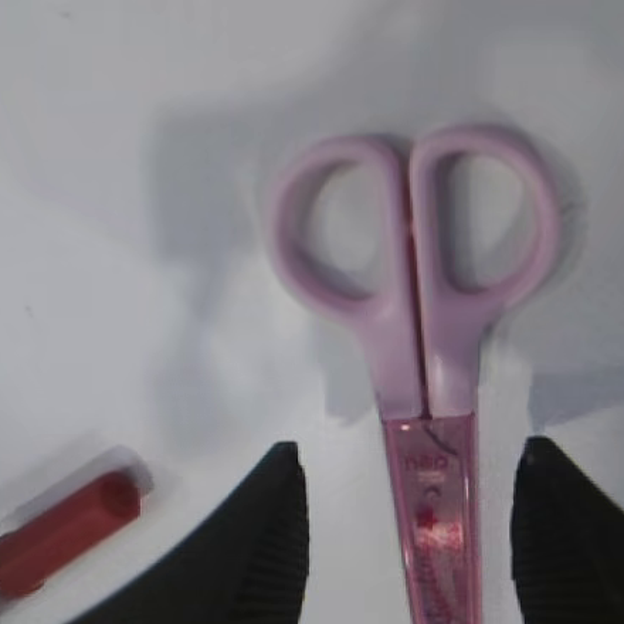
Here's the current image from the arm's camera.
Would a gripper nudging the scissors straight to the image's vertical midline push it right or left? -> left
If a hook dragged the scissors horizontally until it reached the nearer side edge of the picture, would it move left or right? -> right
